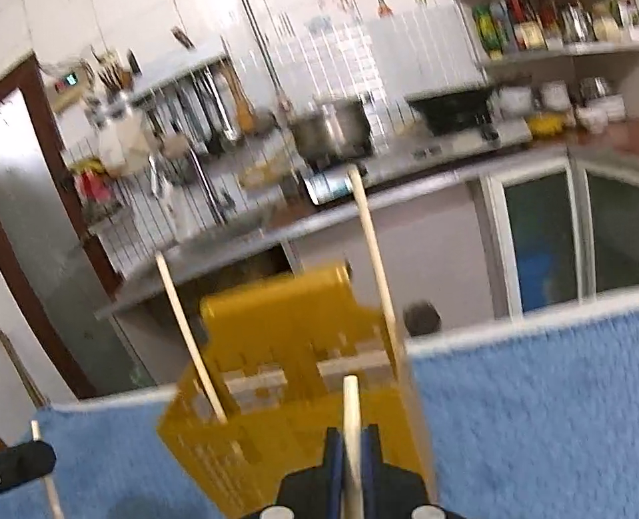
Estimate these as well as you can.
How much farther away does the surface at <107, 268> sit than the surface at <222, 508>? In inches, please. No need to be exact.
56
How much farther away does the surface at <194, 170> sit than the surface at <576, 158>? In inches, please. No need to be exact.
20
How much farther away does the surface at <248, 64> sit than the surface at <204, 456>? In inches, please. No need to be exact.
49
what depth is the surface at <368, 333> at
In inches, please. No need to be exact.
10
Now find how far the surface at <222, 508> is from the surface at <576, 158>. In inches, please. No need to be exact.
49
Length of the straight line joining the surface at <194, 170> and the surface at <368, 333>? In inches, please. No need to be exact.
56
